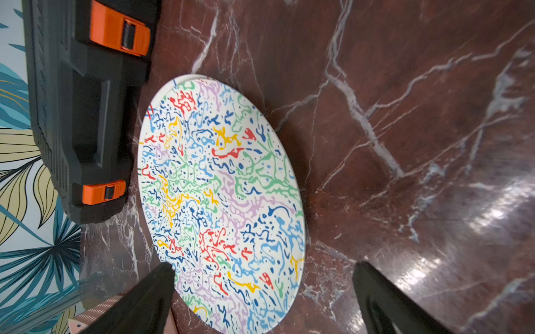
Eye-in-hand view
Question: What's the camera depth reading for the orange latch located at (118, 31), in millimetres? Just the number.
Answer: 207

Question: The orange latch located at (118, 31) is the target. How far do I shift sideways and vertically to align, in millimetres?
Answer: left by 162, then up by 117

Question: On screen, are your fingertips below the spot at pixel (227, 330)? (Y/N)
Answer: N

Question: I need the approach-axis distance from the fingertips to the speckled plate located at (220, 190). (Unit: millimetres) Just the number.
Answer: 102

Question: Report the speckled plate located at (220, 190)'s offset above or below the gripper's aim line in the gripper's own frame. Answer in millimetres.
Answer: down by 23

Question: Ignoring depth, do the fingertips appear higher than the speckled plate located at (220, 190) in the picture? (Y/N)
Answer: N

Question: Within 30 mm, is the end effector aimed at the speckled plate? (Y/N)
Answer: N

